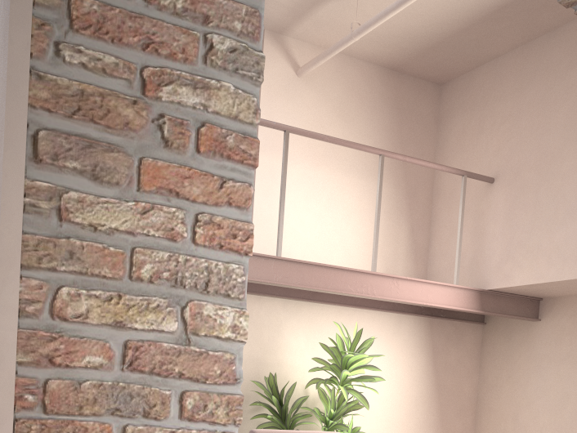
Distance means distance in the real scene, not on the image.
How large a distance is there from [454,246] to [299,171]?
63.5 inches

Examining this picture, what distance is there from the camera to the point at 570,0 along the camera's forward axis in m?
2.48

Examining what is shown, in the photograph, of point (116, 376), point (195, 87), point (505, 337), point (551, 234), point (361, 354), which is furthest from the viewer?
point (505, 337)

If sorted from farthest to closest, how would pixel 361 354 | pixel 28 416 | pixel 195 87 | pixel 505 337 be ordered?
pixel 505 337 > pixel 361 354 > pixel 195 87 > pixel 28 416

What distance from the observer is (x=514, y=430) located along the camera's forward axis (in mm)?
6847

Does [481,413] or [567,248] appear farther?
[481,413]

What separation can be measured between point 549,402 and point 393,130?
9.51 feet

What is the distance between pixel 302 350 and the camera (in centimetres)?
646

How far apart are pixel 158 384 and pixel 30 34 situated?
0.59m

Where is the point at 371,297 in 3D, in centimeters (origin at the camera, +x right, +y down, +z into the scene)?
(67, 64, 603)

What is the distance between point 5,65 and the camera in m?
1.27

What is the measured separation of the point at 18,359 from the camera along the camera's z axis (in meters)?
1.17

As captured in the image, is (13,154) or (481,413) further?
(481,413)

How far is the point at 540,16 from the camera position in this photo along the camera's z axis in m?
6.46

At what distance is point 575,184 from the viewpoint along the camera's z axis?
6068mm

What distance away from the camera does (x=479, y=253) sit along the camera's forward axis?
682cm

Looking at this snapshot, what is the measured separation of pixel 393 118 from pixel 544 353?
102 inches

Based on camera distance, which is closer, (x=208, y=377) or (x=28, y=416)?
(x=28, y=416)

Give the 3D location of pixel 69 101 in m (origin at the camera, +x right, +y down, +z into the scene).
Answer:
(-0.36, -0.18, 1.29)

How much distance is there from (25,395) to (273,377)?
4777 mm

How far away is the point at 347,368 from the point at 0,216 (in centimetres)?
496

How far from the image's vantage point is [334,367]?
19.0 feet

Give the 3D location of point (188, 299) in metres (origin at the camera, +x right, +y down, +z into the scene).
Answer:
(-0.18, 0.14, 1.34)
